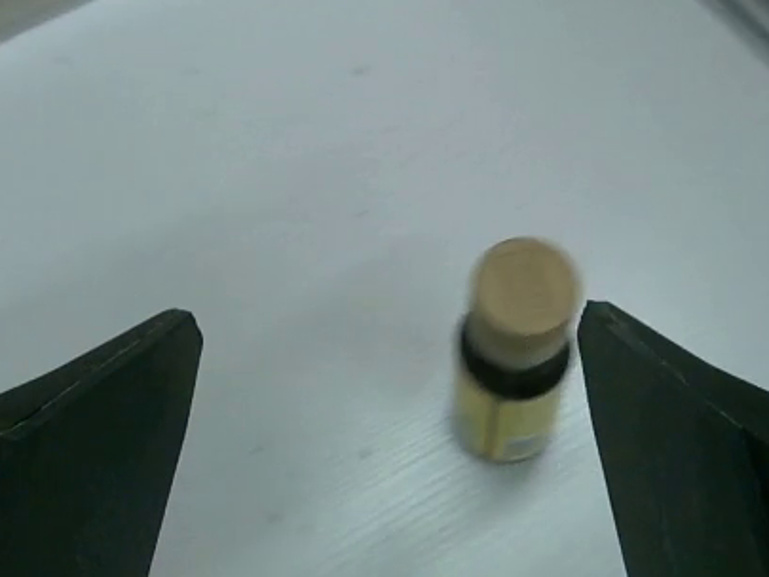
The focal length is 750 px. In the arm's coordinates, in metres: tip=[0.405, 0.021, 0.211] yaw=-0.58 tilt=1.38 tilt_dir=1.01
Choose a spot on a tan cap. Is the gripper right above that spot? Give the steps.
Tan cap: at (521, 352)
Spot straight below the gripper: (447, 488)
Gap right in the picture ~ 0.029 m
Gap up in the picture ~ 0.011 m
Picture right, in the arm's axes = (cos(yaw), sin(yaw)) = (cos(-0.58), sin(-0.58)) = (0.836, -0.548)
Picture up, in the arm's axes = (-sin(yaw), cos(yaw)) = (0.548, 0.836)
Move = gap right * picture right + gap up * picture up = 0.029 * (0.836, -0.548) + 0.011 * (0.548, 0.836) = (0.030, -0.007) m
New position = tip + move = (0.405, 0.021) + (0.030, -0.007) = (0.435, 0.014) m
Length of the move = sqrt(0.030**2 + (-0.007)**2) = 0.031 m
Lined up (within 0.02 m)? 0.031 >= 0.02, so no
